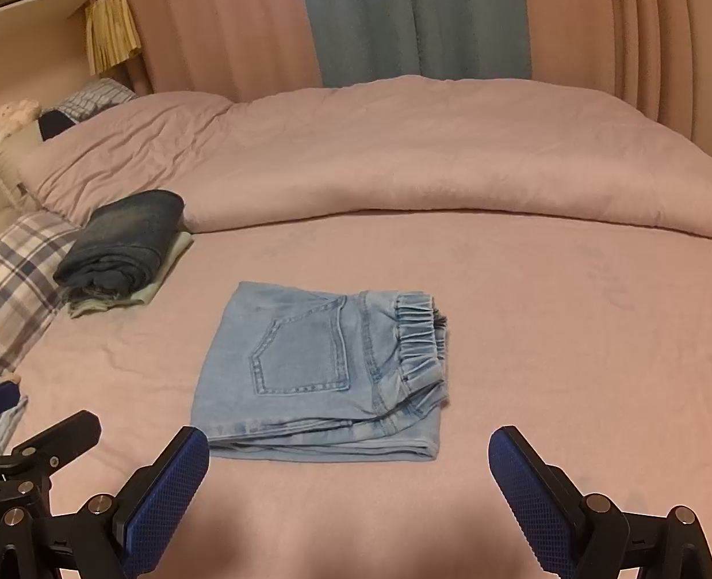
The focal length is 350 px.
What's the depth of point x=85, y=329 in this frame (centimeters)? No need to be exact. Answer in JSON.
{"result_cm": 45}
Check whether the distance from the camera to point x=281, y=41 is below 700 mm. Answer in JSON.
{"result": false}
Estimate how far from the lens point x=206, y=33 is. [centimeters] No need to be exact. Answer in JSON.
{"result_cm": 92}
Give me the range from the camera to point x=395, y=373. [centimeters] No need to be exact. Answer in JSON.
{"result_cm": 26}
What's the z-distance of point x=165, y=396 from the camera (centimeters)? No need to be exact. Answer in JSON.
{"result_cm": 33}
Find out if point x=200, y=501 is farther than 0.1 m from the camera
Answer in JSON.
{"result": true}
